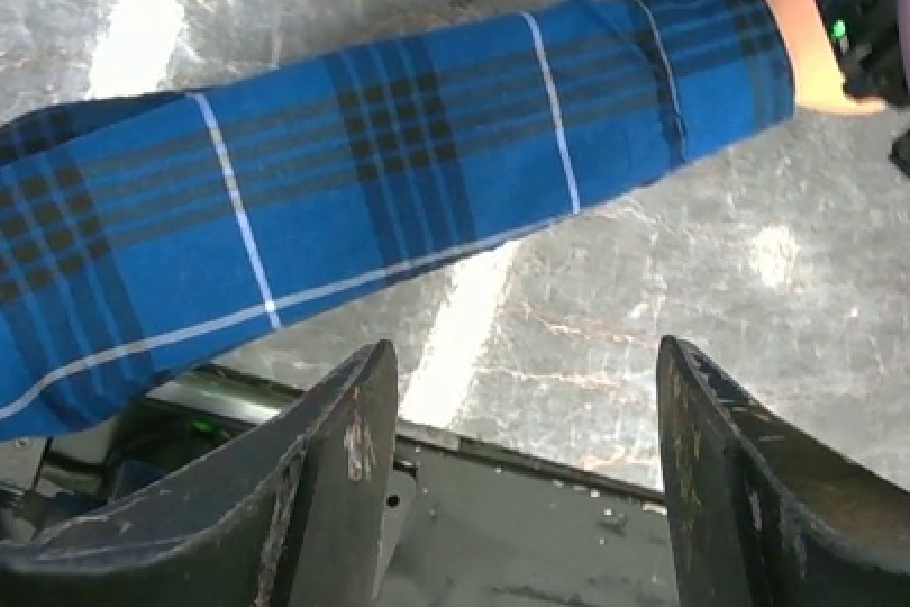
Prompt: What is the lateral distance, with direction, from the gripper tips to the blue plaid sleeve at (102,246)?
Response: 14.4 cm left

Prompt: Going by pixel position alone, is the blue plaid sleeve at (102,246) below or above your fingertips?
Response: above

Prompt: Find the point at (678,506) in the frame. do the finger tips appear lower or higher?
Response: higher

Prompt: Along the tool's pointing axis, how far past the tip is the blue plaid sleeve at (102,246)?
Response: 10.7 cm

